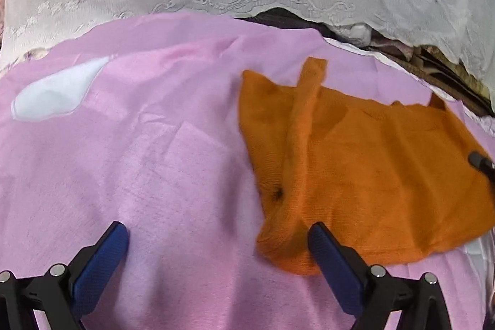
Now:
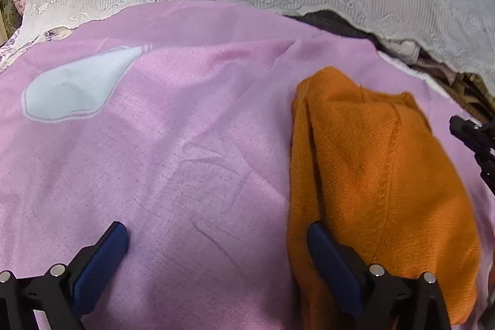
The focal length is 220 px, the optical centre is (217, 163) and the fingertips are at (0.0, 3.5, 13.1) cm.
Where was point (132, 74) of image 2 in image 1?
[102, 77]
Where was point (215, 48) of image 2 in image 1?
[167, 49]
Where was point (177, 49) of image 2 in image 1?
[138, 54]
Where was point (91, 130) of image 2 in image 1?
[71, 122]
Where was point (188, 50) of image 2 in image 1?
[147, 54]
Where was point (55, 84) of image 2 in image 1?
[38, 92]
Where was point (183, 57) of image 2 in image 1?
[142, 60]
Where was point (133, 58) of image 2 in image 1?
[102, 65]
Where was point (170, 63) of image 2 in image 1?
[132, 66]
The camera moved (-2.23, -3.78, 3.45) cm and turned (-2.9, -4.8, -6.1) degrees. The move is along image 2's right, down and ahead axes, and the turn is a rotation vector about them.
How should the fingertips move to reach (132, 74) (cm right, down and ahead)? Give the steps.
Match in image 1: (102, 77)
Lens distortion: too large to triangulate
Depth ≈ 17.8 cm
Right of the camera ≈ -7.7 cm
Down from the camera ≈ -8.0 cm
Offset = (right, down, depth) − fingertips = (-7.7, -8.0, 17.8) − (0.0, 3.5, 13.1) = (-7.7, -11.5, 4.7) cm
Between the fingers? no
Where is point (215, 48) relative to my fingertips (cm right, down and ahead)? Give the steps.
Match in image 1: (167, 49)
Lens distortion: too large to triangulate
Depth ≈ 19.3 cm
Right of the camera ≈ -0.2 cm
Down from the camera ≈ -11.2 cm
Offset = (right, down, depth) − fingertips = (-0.2, -11.2, 19.3) − (0.0, 3.5, 13.1) = (-0.2, -14.7, 6.2) cm
Between the fingers? no
